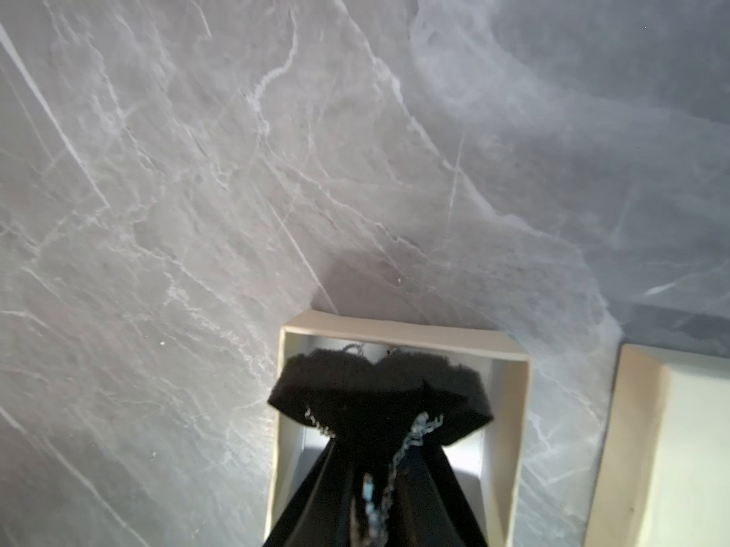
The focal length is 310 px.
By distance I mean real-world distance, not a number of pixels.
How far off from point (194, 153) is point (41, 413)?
146mm

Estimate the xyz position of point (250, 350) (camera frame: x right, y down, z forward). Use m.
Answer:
(-0.053, 0.033, 0.145)

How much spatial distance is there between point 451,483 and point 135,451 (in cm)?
16.2

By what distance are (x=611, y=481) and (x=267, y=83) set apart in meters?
0.212

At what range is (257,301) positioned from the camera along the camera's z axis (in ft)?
0.467

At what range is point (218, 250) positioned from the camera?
0.142 metres

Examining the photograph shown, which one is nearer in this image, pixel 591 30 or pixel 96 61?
pixel 591 30

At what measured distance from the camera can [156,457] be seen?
0.155 meters

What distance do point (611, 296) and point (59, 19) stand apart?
27.0cm

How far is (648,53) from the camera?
11.5cm

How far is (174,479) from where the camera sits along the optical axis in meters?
0.155

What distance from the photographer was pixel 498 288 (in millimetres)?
129

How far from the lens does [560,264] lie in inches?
4.93

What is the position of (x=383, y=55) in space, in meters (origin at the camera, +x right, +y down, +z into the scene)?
(0.008, -0.086, 0.127)

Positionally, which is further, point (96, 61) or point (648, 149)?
point (96, 61)

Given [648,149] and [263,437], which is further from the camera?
[263,437]

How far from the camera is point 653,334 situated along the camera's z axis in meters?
0.123
